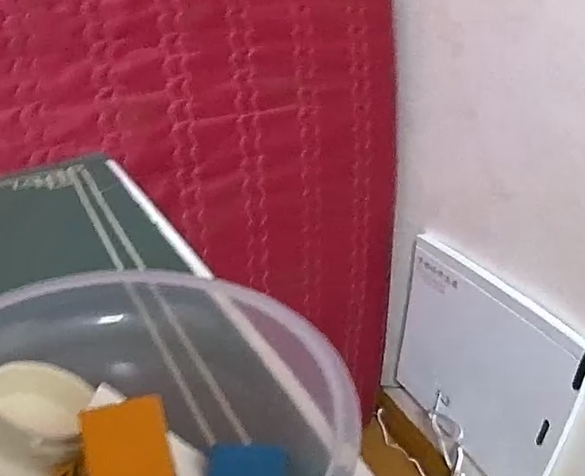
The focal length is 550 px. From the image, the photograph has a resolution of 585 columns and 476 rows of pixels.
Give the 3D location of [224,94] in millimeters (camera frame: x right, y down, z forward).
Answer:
(-90, -206, 762)

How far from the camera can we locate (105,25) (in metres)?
0.654

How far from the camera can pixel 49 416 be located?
0.614 ft

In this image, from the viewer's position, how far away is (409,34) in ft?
2.847

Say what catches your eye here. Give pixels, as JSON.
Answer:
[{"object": "clear plastic bowl", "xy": [330, 405]}]

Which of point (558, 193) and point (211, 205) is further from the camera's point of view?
point (211, 205)

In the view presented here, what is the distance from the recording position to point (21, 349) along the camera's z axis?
0.272 m

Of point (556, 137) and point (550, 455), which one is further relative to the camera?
point (550, 455)

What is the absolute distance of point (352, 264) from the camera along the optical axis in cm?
97.8

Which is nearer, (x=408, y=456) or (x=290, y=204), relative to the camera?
(x=290, y=204)

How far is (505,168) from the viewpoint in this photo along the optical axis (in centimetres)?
76.3

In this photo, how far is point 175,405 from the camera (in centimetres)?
25.0

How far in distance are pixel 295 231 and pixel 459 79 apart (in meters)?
0.363

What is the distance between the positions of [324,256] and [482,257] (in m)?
0.269

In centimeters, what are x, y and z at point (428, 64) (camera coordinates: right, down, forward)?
(23.0, -28.5, 85.2)

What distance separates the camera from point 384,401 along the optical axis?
1138mm

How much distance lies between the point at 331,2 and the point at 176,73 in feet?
0.896

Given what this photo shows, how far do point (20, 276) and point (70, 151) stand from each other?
0.355 meters
